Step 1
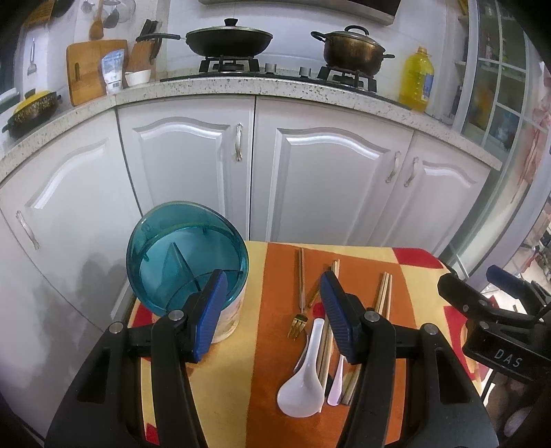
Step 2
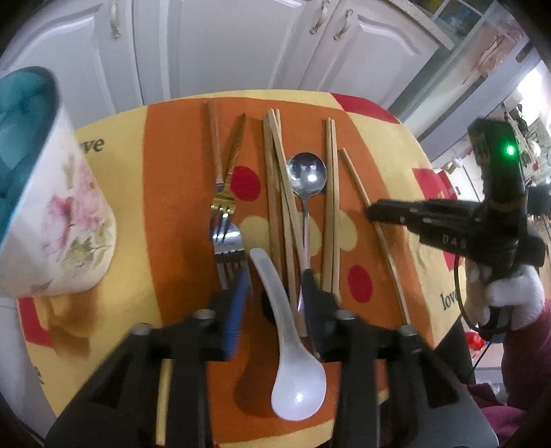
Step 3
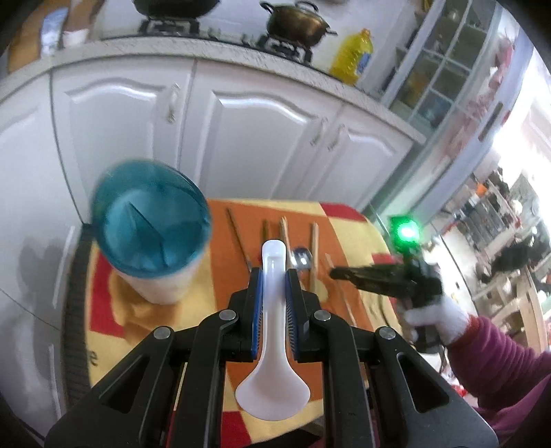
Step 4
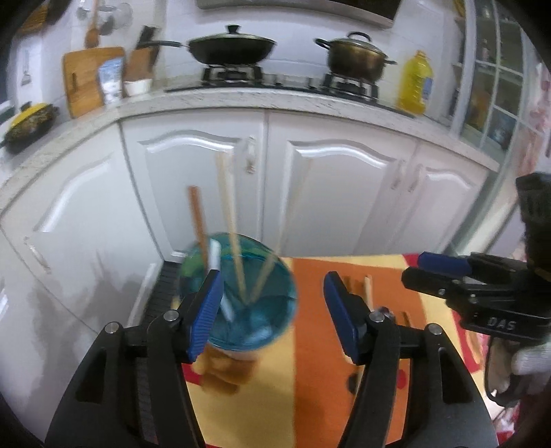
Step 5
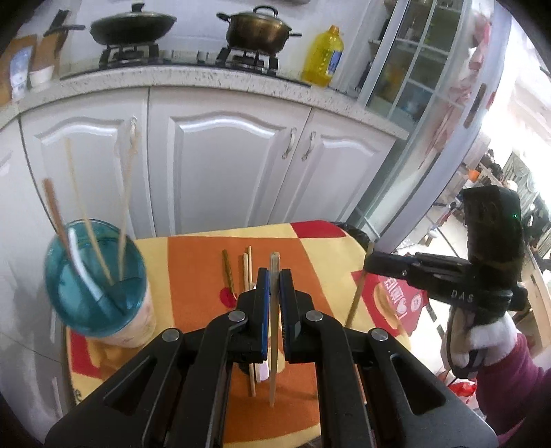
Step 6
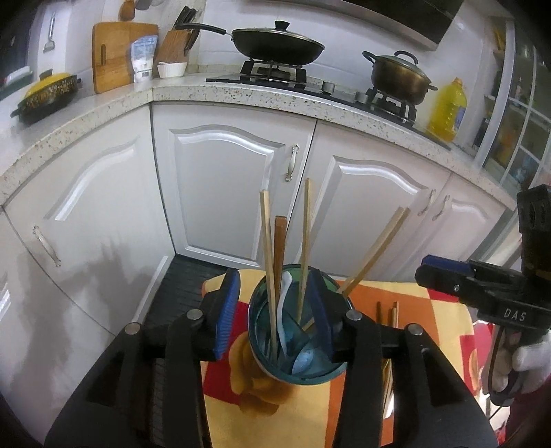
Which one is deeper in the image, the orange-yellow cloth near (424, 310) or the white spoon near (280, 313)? The orange-yellow cloth, by depth.
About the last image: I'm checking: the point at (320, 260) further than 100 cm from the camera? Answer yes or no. No
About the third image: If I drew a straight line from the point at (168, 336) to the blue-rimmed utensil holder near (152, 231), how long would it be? 17.7 cm or so.
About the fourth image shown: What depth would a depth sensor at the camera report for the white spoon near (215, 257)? 22.0 cm from the camera.
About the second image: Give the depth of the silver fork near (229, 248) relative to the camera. About 16.0 cm.
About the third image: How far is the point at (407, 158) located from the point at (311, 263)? Just about 82.4 cm.
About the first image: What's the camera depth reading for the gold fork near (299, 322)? 27.2 cm.
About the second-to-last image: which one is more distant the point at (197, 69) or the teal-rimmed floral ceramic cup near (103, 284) The point at (197, 69) is more distant.
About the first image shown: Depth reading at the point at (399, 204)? Somewhere near 62.9 cm.
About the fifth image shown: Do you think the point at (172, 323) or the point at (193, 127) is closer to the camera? Pretty sure it's the point at (172, 323).
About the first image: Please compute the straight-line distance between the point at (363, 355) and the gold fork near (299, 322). I'd say 22.6 cm.
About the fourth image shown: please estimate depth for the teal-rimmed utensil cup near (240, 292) 24.5 cm.
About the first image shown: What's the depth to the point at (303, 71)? It's 48.4 cm away.
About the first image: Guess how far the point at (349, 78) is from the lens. Estimated at 60.9 cm.
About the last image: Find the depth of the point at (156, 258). The camera is 72.7 cm from the point at (156, 258).
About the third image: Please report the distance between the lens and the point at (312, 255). Maybe 38.1 cm.
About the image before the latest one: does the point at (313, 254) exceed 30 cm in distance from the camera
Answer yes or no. Yes
